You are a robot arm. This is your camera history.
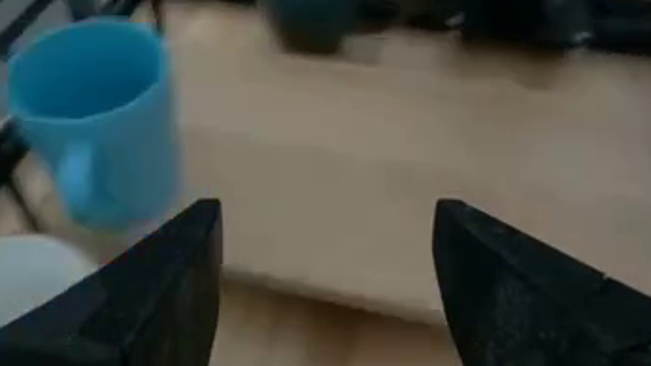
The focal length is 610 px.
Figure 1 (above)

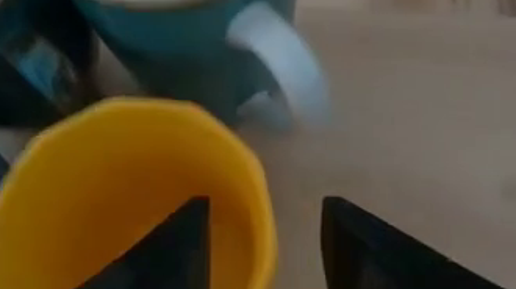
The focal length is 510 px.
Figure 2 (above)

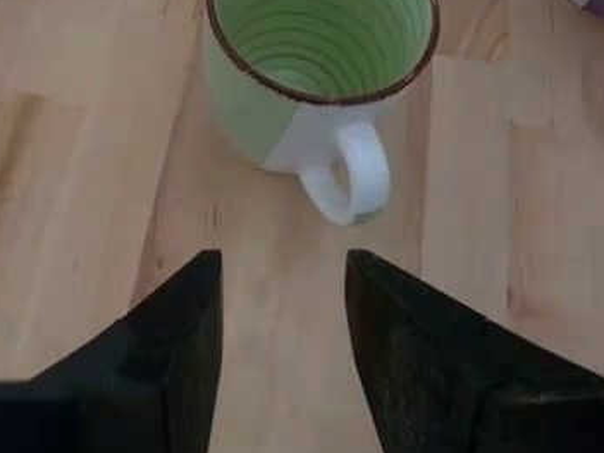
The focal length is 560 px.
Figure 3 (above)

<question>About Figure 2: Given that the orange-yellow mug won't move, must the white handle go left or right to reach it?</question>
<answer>left</answer>
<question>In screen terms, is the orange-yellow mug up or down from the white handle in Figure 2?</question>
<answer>down</answer>
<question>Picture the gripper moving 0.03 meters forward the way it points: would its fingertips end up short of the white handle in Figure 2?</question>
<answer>yes</answer>
